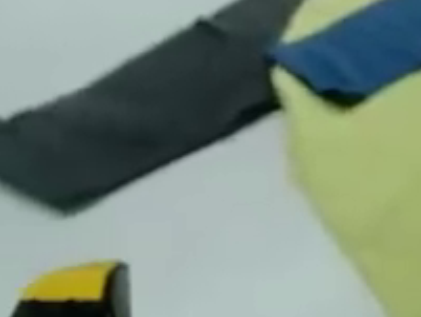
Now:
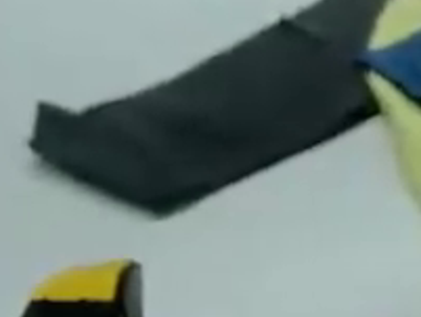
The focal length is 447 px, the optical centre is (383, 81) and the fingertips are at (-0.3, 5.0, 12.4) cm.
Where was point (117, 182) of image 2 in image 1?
[33, 184]
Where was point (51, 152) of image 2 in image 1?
out of view
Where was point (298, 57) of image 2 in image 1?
[208, 56]
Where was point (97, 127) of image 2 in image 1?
[20, 132]
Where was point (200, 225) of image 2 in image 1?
[101, 224]
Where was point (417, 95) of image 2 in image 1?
[321, 89]
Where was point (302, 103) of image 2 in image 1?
[204, 102]
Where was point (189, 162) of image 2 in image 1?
[96, 162]
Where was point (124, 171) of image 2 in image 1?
[39, 173]
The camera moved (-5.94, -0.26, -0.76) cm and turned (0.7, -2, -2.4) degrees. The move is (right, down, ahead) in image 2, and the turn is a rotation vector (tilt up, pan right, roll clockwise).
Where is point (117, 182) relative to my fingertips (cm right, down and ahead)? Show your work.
Same point in image 1: (33, 184)
Lens distortion: too large to triangulate
Estimated depth ≈ 23.7 cm
Right of the camera ≈ -16.5 cm
Down from the camera ≈ 6.3 cm
From the fingertips = (right, down, depth) − fingertips = (-16.5, 6.3, 23.7) − (-0.3, 5.0, 12.4) = (-16.2, 1.3, 11.3) cm
Between the fingers? no
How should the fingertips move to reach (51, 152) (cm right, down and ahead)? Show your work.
Same point in image 1: out of view, so can't triangulate
Estimated depth ≈ 23.7 cm
Right of the camera ≈ -22.4 cm
Down from the camera ≈ 4.8 cm
From the fingertips = (right, down, depth) − fingertips = (-22.4, 4.8, 23.7) − (-0.3, 5.0, 12.4) = (-22.1, -0.2, 11.3) cm
Between the fingers? no
